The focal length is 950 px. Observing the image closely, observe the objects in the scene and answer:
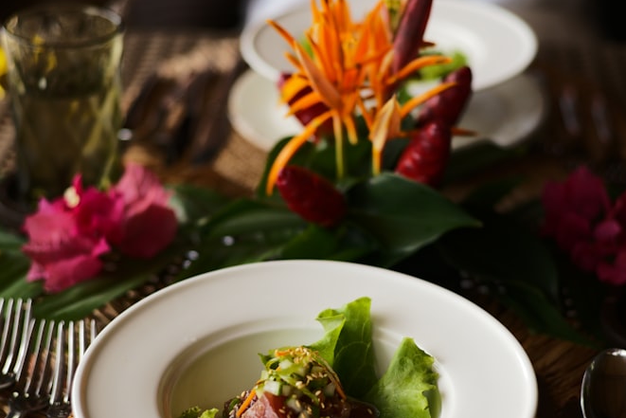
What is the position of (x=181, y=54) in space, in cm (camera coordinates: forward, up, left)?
(148, 24, 20)

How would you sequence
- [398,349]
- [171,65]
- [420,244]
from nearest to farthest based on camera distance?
[398,349], [420,244], [171,65]

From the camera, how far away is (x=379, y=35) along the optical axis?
885 millimetres

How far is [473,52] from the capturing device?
1.29m

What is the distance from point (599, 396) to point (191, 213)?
0.47 metres

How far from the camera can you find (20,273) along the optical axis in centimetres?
93

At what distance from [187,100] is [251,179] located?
0.68ft

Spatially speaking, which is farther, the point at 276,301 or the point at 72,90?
the point at 72,90

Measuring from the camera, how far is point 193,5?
2045 millimetres

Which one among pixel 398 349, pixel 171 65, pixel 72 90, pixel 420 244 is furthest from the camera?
pixel 171 65

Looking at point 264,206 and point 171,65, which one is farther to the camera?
point 171,65

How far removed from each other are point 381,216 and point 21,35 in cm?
44

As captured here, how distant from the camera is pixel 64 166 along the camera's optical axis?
105 cm

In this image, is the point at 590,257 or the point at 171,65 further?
the point at 171,65

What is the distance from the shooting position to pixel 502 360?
25.9 inches

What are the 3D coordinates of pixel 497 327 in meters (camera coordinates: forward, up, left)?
(0.68, -0.09, -0.13)

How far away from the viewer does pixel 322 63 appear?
87 cm

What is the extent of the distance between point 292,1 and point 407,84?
80 cm

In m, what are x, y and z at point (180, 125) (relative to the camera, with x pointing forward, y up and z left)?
(1.21, 0.11, 0.17)

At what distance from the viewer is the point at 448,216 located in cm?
86

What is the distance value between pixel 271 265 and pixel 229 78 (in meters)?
0.62

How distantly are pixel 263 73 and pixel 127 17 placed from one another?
2.60 feet

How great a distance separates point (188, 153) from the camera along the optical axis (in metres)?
1.17
